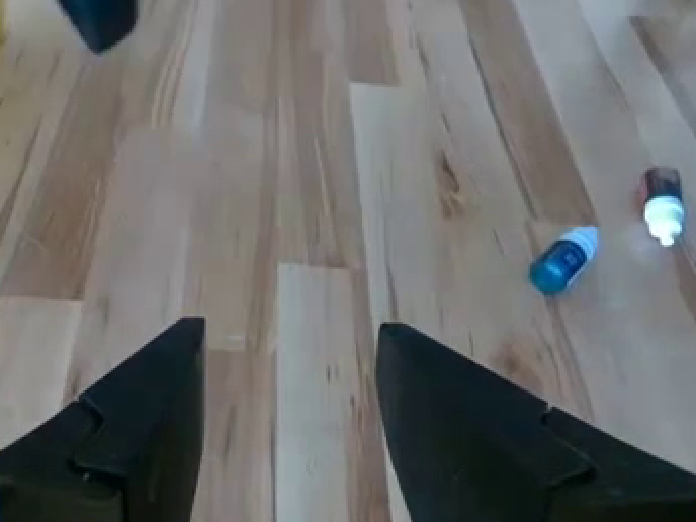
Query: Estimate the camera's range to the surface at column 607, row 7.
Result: 54.0 cm
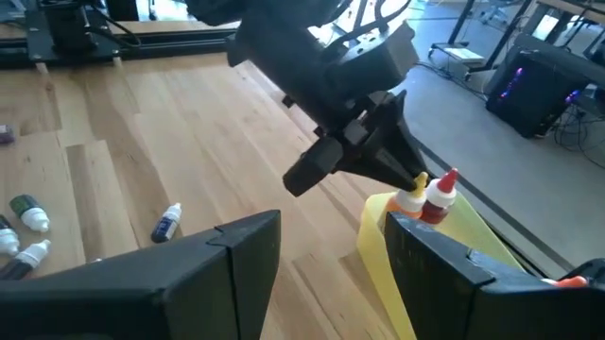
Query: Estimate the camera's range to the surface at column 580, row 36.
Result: 246.1 cm
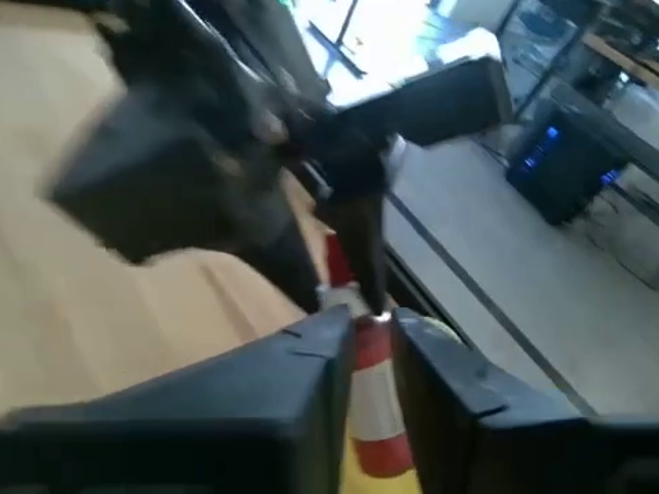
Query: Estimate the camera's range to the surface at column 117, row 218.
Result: 12.2 cm
